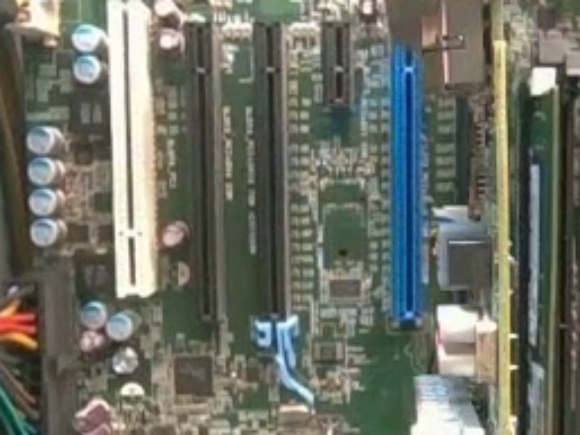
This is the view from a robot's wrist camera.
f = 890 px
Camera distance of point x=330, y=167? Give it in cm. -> 27.7 cm.
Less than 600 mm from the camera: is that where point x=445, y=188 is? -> yes
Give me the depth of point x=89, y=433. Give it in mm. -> Its depth is about 278 mm.
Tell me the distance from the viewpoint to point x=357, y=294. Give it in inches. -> It's roughly 10.9 in from the lens.
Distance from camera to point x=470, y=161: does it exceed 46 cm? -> no
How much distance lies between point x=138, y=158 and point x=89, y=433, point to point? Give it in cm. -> Around 8.5 cm, point to point.
